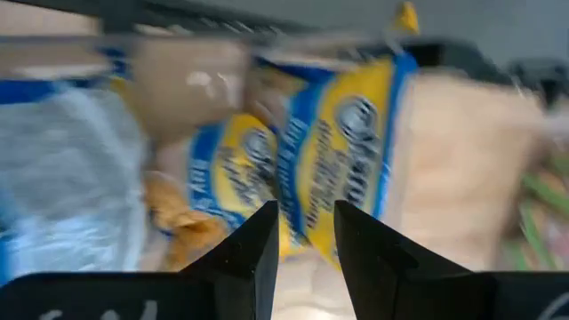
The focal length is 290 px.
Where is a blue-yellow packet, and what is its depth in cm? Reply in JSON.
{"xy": [334, 140], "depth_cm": 16.9}
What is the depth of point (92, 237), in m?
0.211
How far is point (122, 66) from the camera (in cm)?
18.4
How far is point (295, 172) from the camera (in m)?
0.183
